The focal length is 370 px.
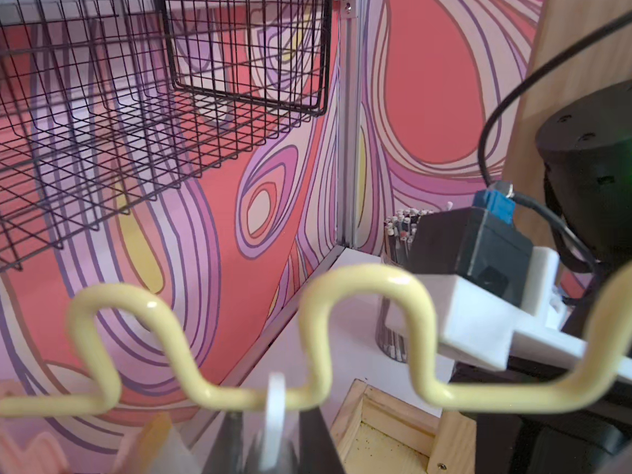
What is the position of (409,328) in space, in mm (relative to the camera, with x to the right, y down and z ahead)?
(21, 20, 91)

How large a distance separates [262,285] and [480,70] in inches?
17.53

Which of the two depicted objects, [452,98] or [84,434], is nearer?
[84,434]

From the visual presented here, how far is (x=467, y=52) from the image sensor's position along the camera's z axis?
1.854ft

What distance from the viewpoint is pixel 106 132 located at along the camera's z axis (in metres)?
0.296

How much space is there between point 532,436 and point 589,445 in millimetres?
20

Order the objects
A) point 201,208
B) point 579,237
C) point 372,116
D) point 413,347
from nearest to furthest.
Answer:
point 413,347 < point 579,237 < point 201,208 < point 372,116

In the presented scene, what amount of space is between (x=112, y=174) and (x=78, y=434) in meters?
0.238

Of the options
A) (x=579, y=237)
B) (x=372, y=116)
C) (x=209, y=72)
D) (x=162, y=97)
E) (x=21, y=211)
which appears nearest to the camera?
(x=579, y=237)

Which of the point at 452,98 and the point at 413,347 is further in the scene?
the point at 452,98

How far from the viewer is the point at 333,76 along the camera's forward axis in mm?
629

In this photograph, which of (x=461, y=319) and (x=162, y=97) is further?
(x=162, y=97)

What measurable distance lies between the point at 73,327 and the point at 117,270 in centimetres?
29.7

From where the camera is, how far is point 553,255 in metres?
0.148

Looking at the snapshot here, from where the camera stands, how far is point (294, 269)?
25.77 inches

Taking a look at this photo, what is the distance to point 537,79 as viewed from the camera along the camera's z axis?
0.202 m

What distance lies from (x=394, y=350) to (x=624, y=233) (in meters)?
0.379

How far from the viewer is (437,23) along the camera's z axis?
0.565 m

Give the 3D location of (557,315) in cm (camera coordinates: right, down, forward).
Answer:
(8.9, 2.7, 15.2)

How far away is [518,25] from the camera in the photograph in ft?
1.724

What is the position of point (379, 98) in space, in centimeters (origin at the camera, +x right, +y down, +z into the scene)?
(10.8, -23.0, 65.5)

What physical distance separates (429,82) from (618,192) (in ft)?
1.567

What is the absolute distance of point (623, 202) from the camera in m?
0.185
